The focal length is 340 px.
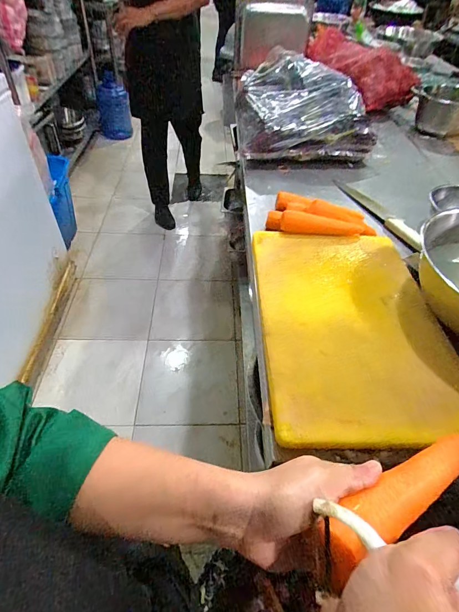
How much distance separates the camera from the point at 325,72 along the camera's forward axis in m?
1.085

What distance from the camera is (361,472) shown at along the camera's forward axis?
256mm

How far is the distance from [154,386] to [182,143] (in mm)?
1765

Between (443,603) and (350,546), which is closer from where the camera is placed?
(443,603)

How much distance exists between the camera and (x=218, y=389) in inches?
58.58

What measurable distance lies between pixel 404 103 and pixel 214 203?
1263 millimetres

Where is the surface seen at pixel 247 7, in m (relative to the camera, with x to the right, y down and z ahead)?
(0.079, -1.309, 1.504)

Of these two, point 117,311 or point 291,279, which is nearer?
point 291,279

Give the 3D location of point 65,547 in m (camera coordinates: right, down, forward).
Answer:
(-0.111, 0.164, 0.233)

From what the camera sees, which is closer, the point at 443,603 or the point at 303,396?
the point at 443,603

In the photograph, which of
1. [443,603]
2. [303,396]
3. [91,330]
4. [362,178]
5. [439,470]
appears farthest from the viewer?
[91,330]

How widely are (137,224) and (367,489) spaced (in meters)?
2.306

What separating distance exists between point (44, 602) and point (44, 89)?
2526 mm

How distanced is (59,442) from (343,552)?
0.221m

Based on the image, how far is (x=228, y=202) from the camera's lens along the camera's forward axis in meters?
1.936

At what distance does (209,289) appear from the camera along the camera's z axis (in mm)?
1775

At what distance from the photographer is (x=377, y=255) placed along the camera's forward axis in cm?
71.6

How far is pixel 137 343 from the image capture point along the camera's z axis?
1.610m

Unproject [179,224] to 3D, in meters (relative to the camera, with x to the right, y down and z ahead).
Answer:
(-0.333, -0.539, 2.279)

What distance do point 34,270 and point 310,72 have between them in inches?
50.76

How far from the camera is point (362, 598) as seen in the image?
0.584 feet

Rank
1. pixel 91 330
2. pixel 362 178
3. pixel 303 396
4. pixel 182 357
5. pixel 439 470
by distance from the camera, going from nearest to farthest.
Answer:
pixel 439 470 < pixel 303 396 < pixel 362 178 < pixel 182 357 < pixel 91 330

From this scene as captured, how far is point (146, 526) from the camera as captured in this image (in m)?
0.251
